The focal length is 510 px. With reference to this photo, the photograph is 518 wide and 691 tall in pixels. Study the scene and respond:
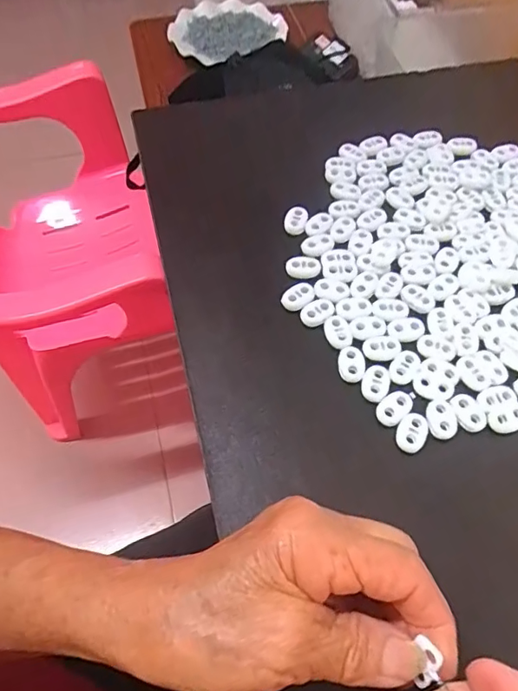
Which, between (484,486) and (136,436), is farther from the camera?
(136,436)

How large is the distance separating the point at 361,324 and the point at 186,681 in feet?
0.686

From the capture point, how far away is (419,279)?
33.1 cm

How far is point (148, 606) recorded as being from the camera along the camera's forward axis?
17.6cm

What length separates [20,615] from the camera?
7.96 inches

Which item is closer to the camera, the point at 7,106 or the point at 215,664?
the point at 215,664

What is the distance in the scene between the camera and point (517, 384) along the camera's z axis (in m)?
0.292

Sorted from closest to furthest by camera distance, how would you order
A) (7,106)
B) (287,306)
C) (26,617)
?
1. (26,617)
2. (287,306)
3. (7,106)

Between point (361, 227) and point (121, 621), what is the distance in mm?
276

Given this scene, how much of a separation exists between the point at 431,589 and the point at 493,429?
0.418 ft

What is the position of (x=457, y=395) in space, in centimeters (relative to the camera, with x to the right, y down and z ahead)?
(11.2, 2.8, 28.8)

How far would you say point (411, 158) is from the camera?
392 millimetres

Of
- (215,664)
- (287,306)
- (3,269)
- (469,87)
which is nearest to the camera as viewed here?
(215,664)

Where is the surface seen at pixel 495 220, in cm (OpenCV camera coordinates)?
(16.4, -8.7, 35.9)

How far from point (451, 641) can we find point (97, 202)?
1058 millimetres

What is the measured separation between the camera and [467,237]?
0.349 meters

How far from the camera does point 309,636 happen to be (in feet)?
0.538

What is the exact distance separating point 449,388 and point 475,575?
0.325 ft

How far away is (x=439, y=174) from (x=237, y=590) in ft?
1.084

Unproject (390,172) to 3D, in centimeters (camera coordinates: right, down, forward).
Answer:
(9.8, -12.8, 38.4)

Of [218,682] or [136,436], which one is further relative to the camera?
[136,436]

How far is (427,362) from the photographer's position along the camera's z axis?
0.299m

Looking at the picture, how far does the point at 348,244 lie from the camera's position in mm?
345
